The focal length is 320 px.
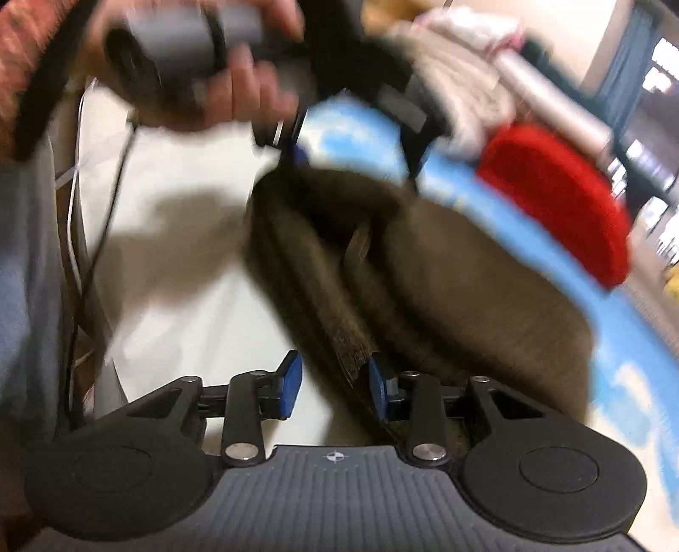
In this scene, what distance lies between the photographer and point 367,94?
0.179 metres

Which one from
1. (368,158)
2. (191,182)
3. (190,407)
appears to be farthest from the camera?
(368,158)

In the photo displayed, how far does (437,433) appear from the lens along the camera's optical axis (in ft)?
0.207

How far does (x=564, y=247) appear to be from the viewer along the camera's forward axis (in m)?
0.763

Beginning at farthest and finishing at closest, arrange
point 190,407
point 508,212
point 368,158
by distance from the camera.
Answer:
point 508,212
point 368,158
point 190,407

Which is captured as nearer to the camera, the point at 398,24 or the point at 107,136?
the point at 107,136

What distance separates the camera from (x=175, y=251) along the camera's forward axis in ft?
0.869

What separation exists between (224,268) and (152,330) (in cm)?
9.3

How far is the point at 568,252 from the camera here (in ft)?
2.486

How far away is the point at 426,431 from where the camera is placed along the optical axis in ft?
0.211

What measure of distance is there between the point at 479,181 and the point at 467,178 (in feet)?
0.133

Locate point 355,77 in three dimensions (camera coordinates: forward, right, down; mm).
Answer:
(169, 11, -131)

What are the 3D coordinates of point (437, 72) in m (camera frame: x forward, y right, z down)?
(0.881, 0.348, -0.735)

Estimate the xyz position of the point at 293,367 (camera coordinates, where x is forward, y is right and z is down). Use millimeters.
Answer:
(117, -17, 32)

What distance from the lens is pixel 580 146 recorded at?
0.697 m

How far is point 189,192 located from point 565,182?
89.7 cm

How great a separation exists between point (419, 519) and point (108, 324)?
235 mm

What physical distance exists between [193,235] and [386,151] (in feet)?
2.191

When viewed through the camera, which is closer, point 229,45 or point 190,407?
point 190,407

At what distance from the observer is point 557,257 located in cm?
76.5

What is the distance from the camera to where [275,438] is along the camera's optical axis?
0.181 meters

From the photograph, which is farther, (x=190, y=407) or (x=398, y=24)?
(x=398, y=24)

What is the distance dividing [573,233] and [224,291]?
0.920m
